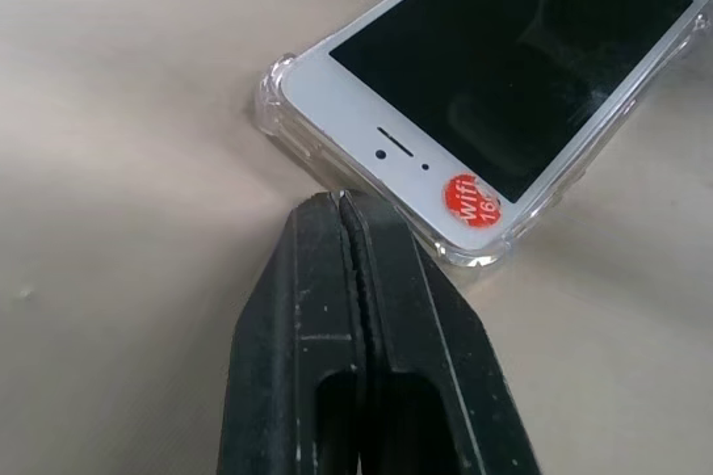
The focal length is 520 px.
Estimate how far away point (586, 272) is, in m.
0.11
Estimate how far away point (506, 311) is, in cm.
10.1
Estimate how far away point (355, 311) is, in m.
0.06
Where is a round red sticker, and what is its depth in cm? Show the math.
Position in the image: (473, 201)
Edges: (448, 181), (494, 224)
Apparent span = sqrt((494 - 448)**2 + (224 - 181)**2) = 63 px
Actual span ~ 1.2 cm
Depth = focal length * actual span / apparent span = 520 * 1.2 / 63 = 9.9 cm
